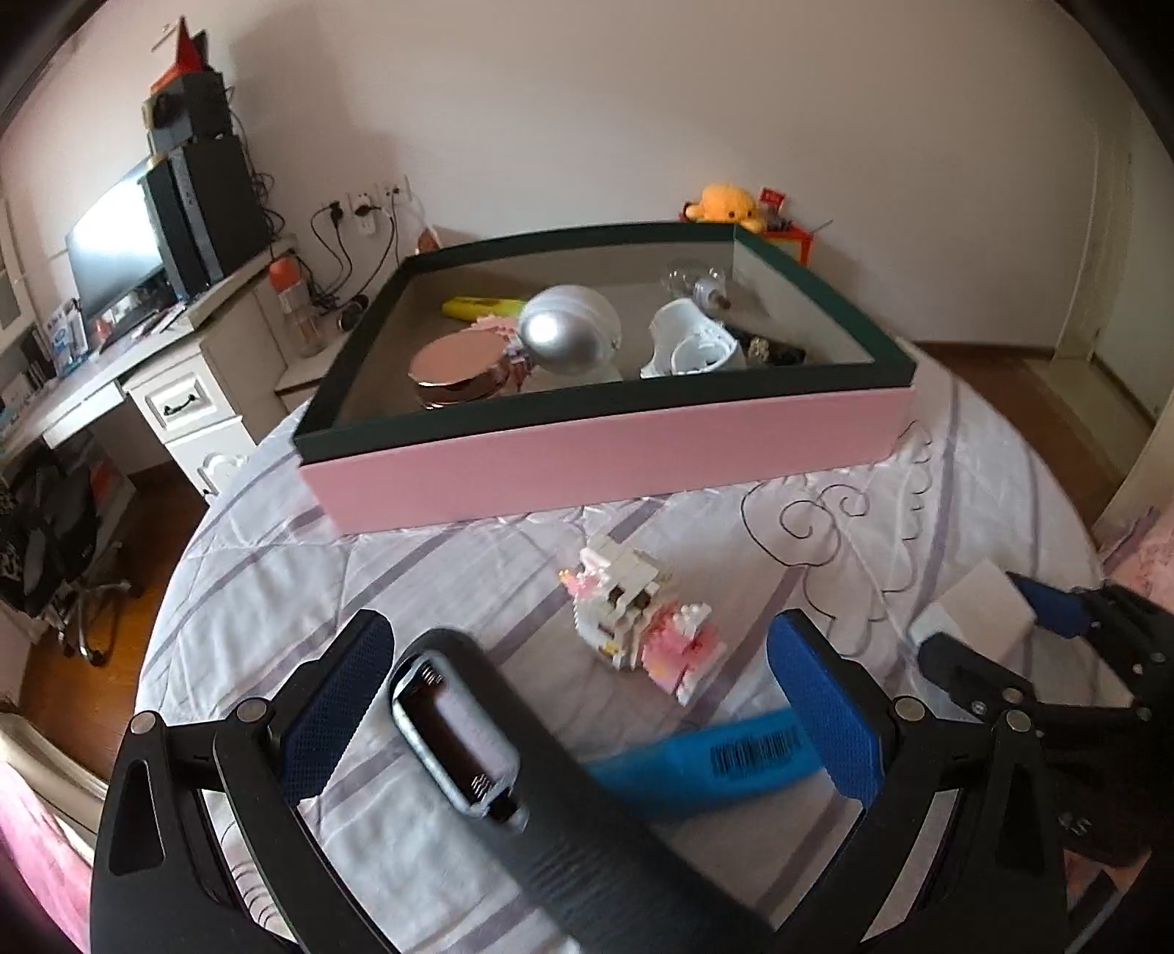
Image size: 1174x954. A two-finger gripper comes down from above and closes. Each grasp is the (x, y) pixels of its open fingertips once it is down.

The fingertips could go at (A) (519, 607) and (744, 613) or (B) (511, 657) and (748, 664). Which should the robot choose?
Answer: A

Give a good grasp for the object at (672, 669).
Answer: [[588, 675], [682, 576]]

